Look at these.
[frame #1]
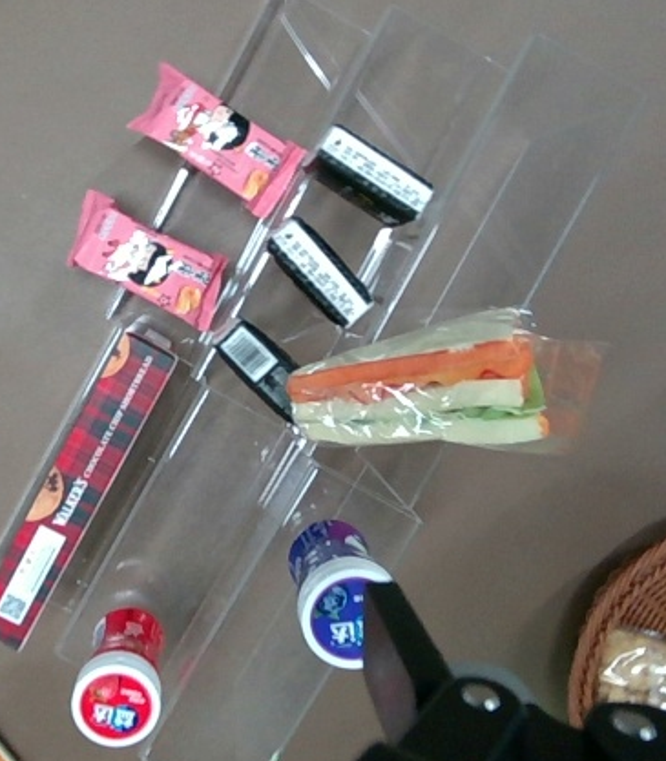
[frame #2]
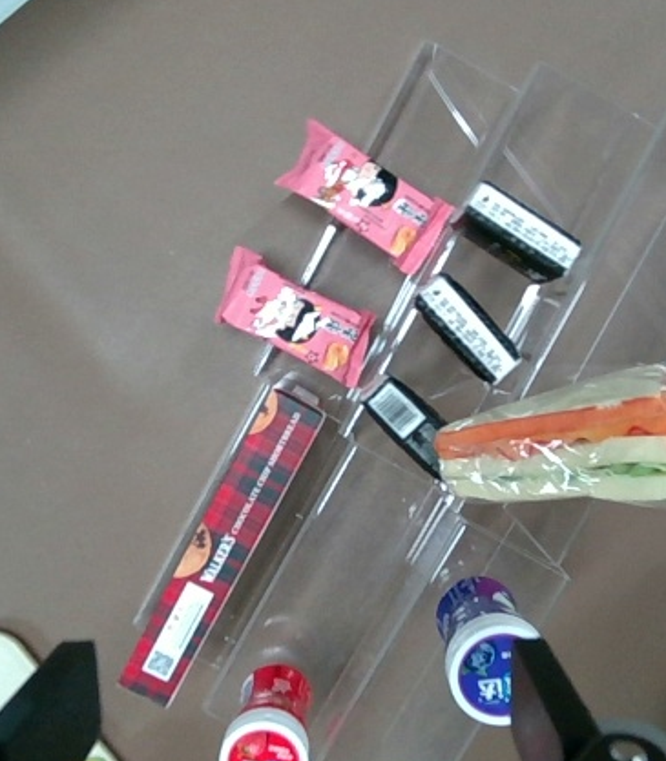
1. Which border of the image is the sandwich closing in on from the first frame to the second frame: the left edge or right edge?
Right edge.
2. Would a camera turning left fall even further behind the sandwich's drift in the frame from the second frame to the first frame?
No.
